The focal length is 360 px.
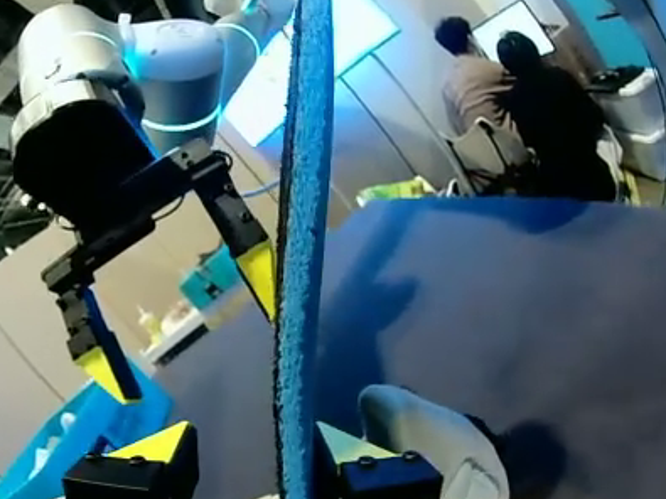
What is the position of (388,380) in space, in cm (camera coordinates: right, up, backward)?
(5.5, -11.8, -31.4)

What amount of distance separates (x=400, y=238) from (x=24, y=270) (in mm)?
2563

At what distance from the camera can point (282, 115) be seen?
1.81 meters

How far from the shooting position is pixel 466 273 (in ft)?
1.26

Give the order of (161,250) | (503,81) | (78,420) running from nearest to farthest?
(78,420) < (503,81) < (161,250)

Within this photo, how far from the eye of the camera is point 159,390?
592 mm

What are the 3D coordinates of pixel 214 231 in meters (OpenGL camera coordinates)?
(-0.771, 0.125, -2.263)

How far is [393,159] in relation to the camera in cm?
211.8

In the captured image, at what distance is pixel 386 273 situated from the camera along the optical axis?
0.52 metres

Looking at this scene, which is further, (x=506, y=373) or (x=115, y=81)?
(x=506, y=373)

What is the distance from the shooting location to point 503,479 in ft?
0.37

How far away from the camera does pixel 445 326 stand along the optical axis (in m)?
0.33

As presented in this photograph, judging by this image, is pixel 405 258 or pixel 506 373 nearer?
pixel 506 373

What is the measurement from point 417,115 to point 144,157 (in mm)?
1988

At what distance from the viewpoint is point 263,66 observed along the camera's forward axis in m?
1.68

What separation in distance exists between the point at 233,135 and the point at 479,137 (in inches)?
56.95

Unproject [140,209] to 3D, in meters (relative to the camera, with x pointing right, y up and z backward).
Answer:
(-0.111, 0.026, -0.188)

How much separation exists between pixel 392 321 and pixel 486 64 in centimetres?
178.7

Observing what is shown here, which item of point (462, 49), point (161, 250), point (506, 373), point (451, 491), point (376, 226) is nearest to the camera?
point (451, 491)

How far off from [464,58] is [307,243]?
2.09 m

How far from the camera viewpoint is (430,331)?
1.113 feet

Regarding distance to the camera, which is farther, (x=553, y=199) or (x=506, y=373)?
(x=553, y=199)

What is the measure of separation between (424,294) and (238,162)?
1.99 metres
